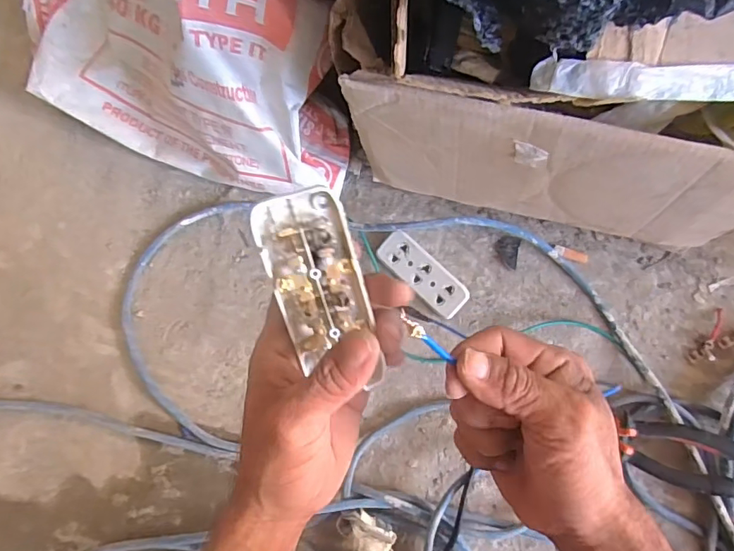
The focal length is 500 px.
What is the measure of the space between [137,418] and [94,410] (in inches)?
1.93

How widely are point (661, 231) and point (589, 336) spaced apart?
0.13m

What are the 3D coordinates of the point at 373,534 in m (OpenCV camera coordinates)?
(0.008, 0.252, 0.471)

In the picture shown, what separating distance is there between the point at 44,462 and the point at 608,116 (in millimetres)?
661

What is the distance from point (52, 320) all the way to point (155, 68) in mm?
304

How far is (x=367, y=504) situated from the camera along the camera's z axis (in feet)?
1.58

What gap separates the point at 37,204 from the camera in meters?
0.62

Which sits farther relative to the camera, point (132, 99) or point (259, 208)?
point (132, 99)

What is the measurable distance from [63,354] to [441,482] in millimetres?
444

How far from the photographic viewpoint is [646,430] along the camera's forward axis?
46.1 centimetres

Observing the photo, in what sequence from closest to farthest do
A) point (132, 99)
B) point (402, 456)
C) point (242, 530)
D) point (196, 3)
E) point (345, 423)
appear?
1. point (242, 530)
2. point (345, 423)
3. point (196, 3)
4. point (402, 456)
5. point (132, 99)

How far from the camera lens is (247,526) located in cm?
25.2

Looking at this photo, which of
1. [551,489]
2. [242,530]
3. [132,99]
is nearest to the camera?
[551,489]

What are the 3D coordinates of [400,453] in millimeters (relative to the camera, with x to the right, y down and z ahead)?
(38, 190, 516)

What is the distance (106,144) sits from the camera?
2.024 feet

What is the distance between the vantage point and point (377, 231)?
54.8cm

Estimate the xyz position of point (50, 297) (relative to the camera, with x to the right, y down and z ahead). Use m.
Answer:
(-0.355, 0.027, 0.600)

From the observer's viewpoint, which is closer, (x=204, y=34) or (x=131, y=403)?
(x=204, y=34)

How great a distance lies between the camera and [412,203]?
568mm

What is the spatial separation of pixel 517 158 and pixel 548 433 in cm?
25.6

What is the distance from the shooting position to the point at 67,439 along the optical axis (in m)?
0.57

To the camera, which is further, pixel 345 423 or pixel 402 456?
pixel 402 456

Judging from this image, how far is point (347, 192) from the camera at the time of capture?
0.58m
